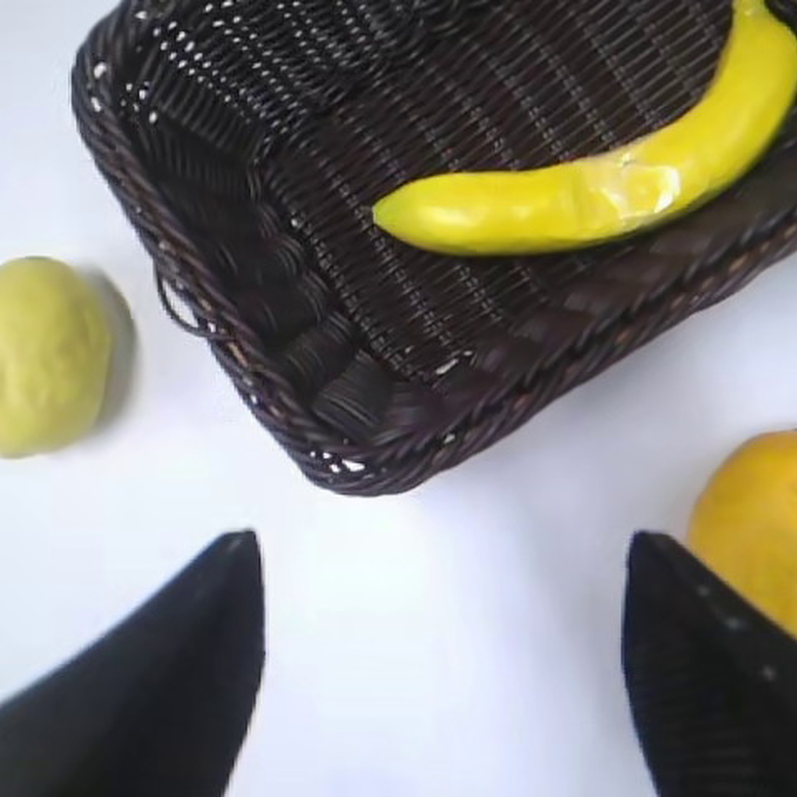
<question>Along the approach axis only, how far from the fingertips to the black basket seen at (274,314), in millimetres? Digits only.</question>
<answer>198</answer>
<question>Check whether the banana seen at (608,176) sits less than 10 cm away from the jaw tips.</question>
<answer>no</answer>
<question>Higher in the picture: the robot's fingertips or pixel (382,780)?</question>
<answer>the robot's fingertips</answer>
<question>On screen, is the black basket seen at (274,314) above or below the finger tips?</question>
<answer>above</answer>
